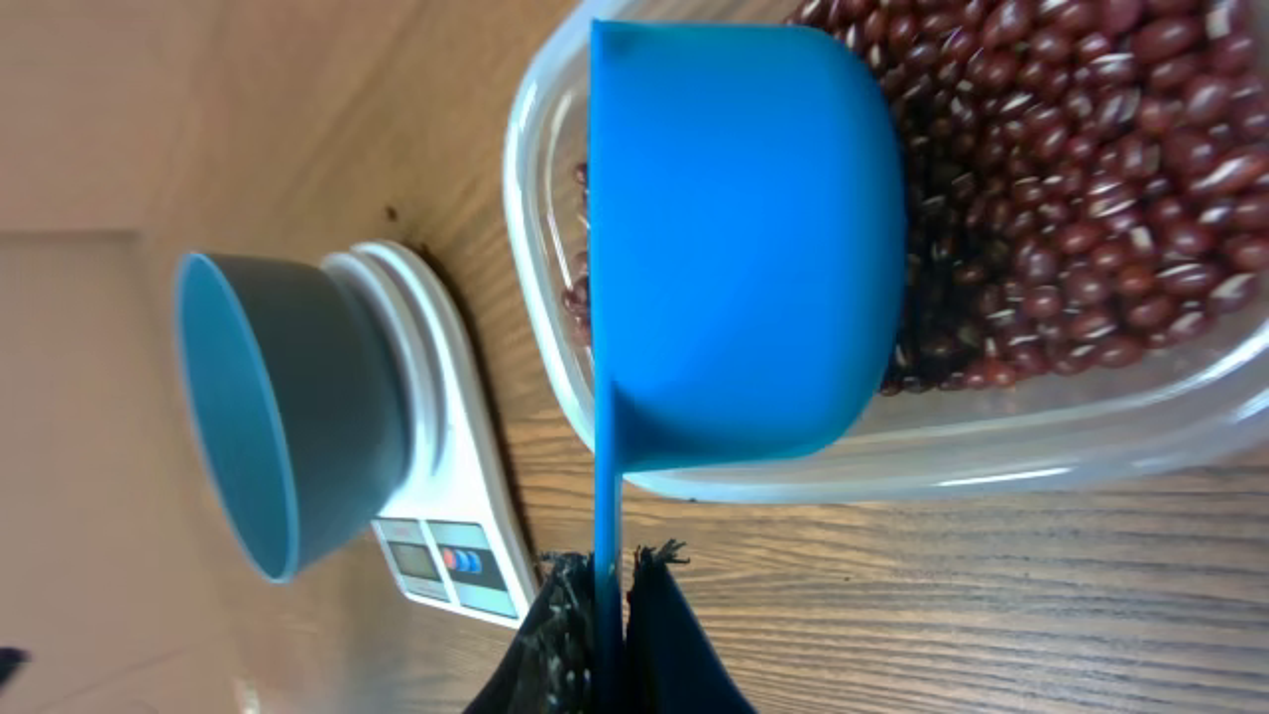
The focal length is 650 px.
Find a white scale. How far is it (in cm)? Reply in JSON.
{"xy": [447, 526], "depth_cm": 35.3}
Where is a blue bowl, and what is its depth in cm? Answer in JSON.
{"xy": [292, 385], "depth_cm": 26.2}
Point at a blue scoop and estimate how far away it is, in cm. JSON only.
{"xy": [768, 294], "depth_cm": 9.3}
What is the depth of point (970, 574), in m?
0.179
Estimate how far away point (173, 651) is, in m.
0.910
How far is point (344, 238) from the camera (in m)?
0.429
